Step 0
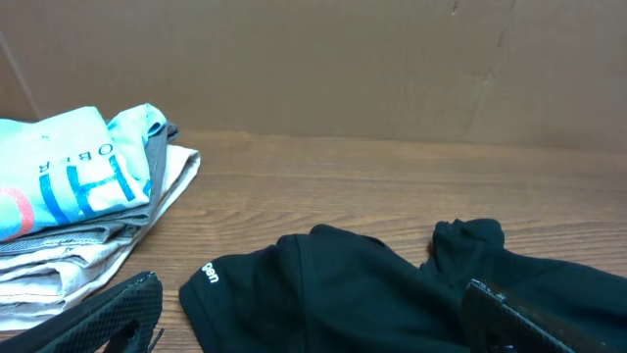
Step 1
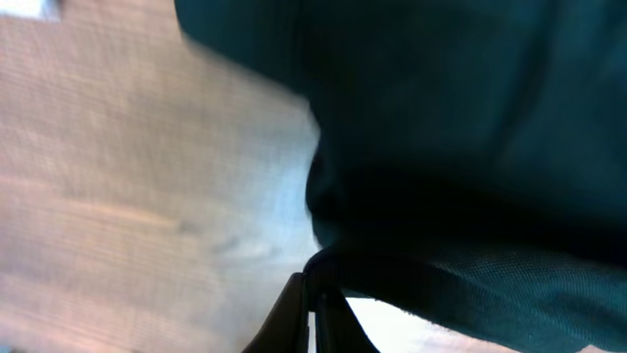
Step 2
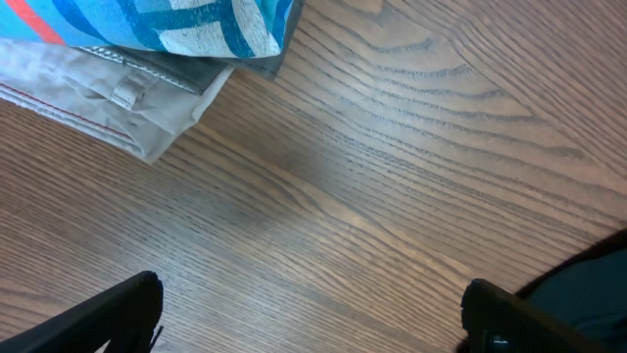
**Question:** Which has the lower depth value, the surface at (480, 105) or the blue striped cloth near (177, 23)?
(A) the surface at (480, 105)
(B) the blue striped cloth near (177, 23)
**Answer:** B

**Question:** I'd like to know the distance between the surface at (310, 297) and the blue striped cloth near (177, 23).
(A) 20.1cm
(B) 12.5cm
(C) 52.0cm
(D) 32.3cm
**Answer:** A

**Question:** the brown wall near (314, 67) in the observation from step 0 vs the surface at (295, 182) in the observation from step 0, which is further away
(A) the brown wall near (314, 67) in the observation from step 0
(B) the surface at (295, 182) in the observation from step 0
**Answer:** A

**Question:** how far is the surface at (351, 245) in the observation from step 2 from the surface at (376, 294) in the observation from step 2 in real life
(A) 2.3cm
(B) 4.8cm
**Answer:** B

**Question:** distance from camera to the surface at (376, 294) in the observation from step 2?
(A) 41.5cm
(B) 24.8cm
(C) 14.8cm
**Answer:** B

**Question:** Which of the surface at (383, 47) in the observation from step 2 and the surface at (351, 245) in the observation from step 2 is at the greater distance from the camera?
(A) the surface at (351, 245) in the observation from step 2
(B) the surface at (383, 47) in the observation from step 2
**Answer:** A

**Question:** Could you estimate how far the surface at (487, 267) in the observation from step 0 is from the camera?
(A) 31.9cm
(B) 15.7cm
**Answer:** A

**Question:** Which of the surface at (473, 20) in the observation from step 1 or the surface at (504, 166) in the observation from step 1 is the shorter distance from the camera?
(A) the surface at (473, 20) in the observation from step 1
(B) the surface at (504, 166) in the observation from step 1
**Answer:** A

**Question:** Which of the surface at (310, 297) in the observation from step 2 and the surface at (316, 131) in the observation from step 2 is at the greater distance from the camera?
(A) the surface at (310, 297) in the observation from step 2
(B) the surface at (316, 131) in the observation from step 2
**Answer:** A

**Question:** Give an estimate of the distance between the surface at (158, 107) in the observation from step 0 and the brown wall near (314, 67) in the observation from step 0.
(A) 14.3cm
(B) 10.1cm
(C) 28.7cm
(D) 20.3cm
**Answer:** C

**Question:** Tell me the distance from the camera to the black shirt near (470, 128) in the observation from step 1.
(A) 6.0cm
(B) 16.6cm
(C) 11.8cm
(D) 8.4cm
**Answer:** B

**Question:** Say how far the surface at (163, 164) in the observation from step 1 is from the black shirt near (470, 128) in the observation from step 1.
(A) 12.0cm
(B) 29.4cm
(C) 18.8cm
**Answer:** C

